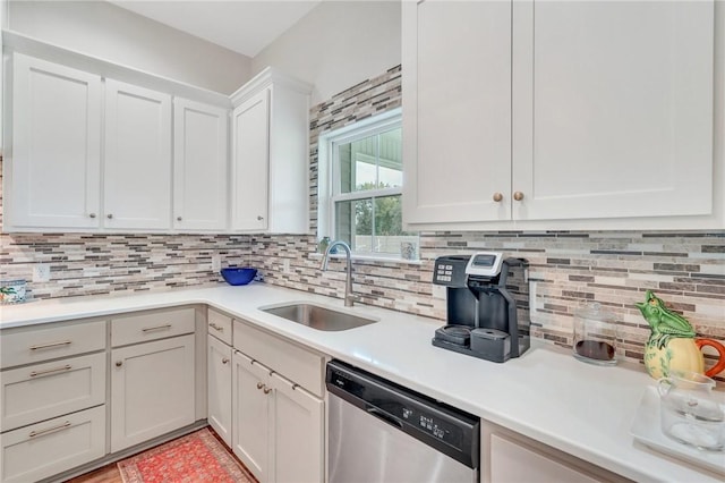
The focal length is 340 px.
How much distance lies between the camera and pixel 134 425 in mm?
1928

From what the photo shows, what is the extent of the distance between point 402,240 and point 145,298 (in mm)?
1707

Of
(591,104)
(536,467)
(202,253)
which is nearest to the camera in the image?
(536,467)

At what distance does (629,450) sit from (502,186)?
2.35 feet

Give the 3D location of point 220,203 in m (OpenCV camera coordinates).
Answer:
(-1.07, -0.29, 2.54)

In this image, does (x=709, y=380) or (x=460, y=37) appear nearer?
(x=709, y=380)

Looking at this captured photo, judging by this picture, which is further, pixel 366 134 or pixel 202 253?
pixel 202 253

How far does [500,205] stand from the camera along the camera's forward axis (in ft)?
3.52

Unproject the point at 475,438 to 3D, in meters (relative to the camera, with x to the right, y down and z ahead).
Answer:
(0.28, 0.48, 0.83)

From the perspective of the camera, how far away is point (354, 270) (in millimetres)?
2035

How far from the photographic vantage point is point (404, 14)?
134 cm

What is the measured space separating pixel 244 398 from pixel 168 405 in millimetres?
637

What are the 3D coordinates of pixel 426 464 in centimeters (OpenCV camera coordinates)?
(18, 62, 94)

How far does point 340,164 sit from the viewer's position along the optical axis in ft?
7.65

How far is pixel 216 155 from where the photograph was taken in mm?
2520

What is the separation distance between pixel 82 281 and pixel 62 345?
0.62m

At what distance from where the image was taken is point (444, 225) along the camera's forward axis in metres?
1.24

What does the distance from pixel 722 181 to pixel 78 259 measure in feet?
9.86

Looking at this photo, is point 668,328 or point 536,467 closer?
point 536,467

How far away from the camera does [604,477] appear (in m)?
0.67

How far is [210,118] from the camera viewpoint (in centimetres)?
248

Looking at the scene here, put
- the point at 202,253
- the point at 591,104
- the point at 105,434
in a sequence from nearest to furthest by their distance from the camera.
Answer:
the point at 591,104 < the point at 105,434 < the point at 202,253

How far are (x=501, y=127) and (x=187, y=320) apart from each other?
205 cm
